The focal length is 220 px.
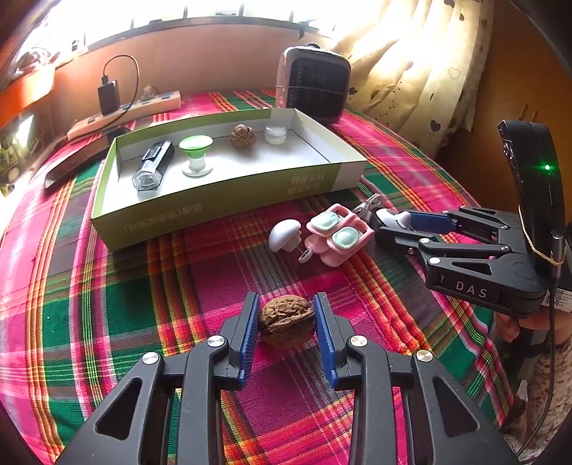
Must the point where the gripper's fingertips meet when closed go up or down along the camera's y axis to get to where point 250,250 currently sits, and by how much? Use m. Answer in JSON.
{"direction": "up", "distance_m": 0.029}

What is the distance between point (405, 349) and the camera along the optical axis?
0.120 metres

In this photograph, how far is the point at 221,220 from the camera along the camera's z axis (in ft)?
0.542

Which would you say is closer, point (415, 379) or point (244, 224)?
point (415, 379)

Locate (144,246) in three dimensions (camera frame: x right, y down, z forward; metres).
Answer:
(-0.104, 0.002, 0.139)

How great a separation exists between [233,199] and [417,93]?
769mm

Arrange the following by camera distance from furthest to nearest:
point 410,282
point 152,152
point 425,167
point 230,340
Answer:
point 425,167, point 152,152, point 410,282, point 230,340

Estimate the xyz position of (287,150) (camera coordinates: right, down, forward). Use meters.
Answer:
(0.002, -0.111, 0.249)

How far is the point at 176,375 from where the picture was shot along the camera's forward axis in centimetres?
6.0

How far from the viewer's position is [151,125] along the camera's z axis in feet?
0.901

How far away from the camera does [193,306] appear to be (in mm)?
120

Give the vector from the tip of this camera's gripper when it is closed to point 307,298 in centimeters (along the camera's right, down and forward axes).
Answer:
(1.4, 0.0, 0.5)

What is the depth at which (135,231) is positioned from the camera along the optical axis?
0.128m

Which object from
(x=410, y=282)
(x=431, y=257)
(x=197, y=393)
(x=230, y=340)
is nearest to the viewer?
(x=197, y=393)

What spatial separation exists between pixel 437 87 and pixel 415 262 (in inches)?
32.69

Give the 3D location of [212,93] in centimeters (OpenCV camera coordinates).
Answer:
(-17.7, -36.2, 42.3)

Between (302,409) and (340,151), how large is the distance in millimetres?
236

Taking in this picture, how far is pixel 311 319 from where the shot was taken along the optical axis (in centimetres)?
10.6

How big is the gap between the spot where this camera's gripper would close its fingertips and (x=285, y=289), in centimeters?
0.9

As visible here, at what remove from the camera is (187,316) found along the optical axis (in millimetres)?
116

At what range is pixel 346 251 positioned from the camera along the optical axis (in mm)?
140

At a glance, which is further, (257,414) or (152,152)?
(152,152)

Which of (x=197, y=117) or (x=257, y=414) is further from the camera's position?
(x=197, y=117)

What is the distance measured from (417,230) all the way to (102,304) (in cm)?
25.8

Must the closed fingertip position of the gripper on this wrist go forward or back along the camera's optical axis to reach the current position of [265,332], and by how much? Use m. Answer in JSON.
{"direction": "back", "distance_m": 0.028}

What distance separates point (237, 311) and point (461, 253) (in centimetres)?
14.5

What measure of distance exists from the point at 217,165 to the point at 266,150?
0.212 ft
